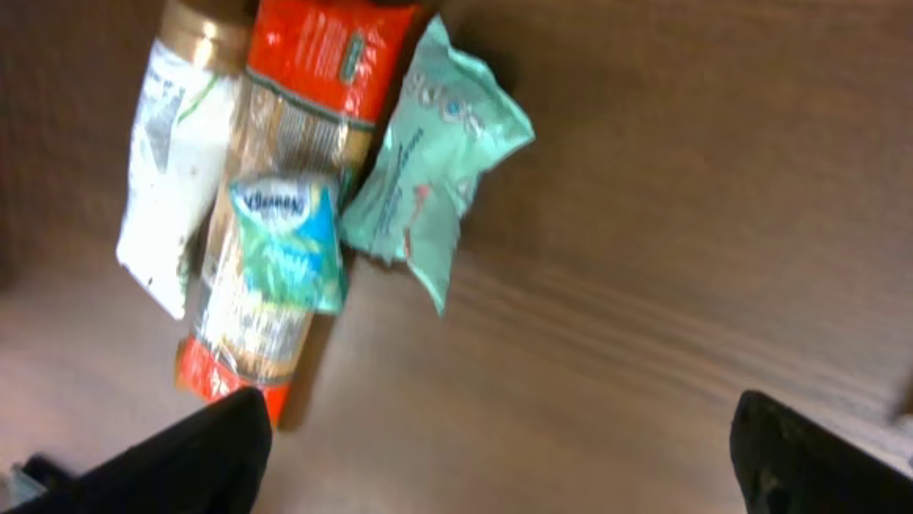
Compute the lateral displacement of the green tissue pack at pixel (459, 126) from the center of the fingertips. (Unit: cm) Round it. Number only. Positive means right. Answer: -2
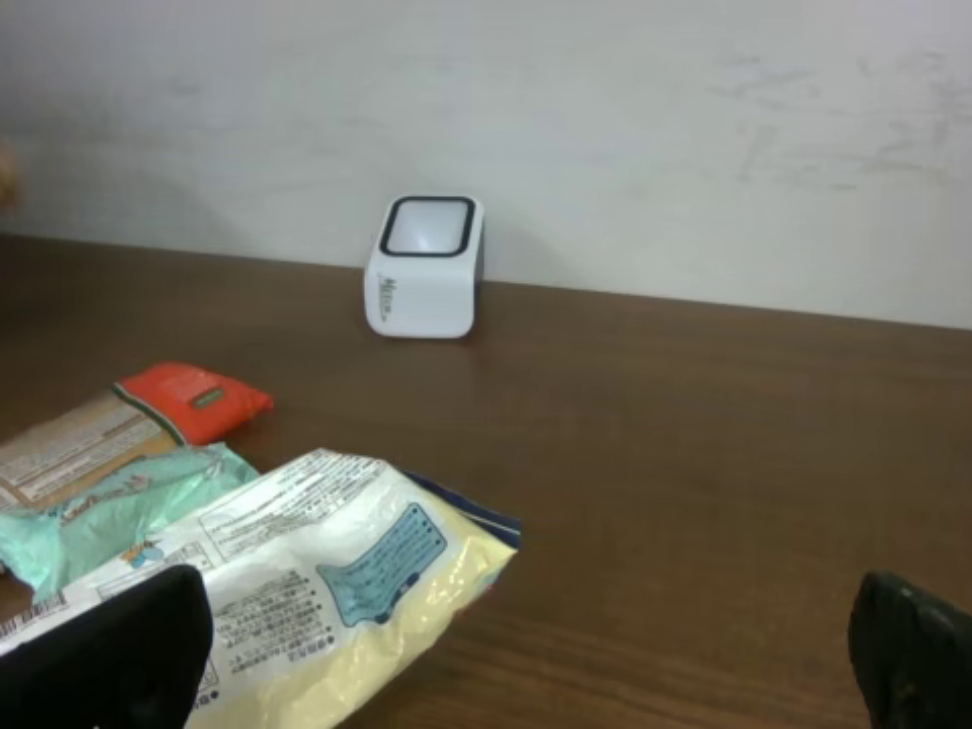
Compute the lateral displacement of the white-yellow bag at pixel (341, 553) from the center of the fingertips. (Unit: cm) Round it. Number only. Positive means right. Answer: -8
